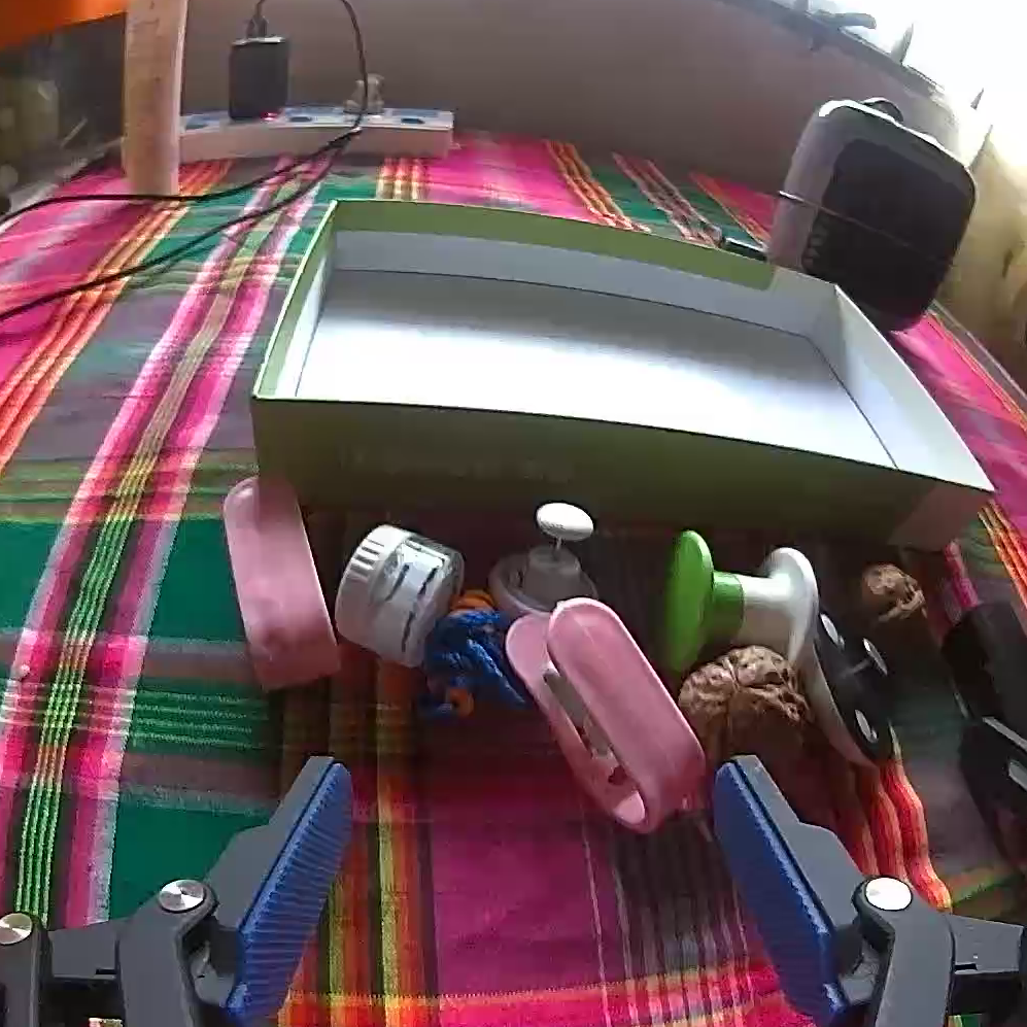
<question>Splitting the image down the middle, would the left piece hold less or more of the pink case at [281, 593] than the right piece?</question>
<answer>more</answer>
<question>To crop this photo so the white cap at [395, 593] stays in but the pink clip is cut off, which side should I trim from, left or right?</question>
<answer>right</answer>
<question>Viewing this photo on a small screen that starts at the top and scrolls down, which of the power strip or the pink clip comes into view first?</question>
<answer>the power strip</answer>
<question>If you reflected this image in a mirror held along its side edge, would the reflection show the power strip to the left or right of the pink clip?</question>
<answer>right</answer>
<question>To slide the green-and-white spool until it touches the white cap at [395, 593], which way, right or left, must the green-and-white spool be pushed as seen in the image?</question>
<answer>left</answer>
